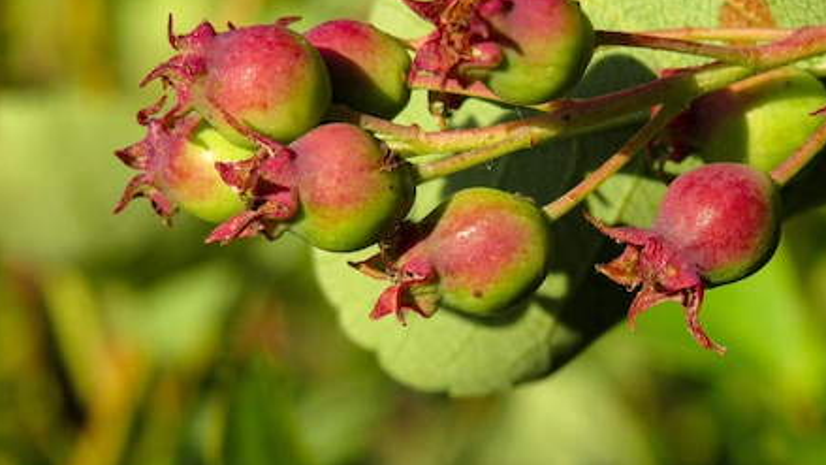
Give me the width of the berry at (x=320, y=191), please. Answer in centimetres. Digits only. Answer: 0.6
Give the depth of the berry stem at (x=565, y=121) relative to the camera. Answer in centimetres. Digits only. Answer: 12.9
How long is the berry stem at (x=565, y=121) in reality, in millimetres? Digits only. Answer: 20
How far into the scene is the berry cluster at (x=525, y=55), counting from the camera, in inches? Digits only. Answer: 4.9
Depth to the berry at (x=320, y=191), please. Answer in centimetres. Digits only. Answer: 12.0
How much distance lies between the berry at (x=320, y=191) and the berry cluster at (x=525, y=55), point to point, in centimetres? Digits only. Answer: 1.4
